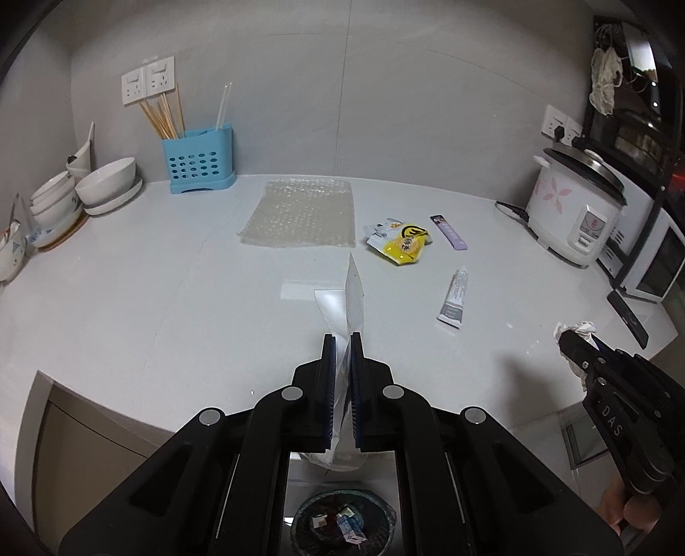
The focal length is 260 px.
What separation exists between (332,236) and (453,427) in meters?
0.346

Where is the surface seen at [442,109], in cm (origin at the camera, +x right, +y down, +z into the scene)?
(22.3, -37.8, 45.5)

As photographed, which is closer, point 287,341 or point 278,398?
point 278,398

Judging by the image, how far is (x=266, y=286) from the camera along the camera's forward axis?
12.00 inches

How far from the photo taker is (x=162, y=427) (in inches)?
6.59

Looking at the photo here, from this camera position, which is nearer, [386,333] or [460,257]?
[386,333]

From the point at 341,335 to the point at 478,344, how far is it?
0.200 m

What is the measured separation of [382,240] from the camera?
0.359 m

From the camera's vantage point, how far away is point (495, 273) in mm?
364

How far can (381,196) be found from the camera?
517mm

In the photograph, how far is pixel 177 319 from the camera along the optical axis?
254mm

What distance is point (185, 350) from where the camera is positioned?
0.749 feet

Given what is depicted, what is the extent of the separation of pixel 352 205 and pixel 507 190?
459 millimetres

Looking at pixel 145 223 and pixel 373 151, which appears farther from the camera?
pixel 373 151

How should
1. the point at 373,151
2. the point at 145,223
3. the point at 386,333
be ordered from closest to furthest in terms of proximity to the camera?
the point at 386,333 < the point at 145,223 < the point at 373,151

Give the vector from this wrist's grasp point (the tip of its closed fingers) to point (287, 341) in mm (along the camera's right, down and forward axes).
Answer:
(-52, 24, 123)

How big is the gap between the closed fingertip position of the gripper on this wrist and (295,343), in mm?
132

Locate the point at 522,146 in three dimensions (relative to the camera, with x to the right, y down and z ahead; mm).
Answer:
(468, -347, 489)

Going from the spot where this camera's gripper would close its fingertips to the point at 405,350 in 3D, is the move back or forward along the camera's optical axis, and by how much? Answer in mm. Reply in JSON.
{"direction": "forward", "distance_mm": 125}

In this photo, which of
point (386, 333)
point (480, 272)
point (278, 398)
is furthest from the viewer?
point (480, 272)

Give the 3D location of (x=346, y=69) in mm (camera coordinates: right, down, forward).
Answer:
(11, -427, 403)

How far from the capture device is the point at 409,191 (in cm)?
55.3

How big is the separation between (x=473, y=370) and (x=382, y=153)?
48.3 cm

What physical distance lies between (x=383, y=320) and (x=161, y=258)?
32.5 centimetres

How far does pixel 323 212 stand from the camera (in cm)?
44.3

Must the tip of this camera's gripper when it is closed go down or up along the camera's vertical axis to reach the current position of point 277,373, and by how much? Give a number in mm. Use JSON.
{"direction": "down", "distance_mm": 49}

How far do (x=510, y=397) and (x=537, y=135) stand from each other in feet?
2.132
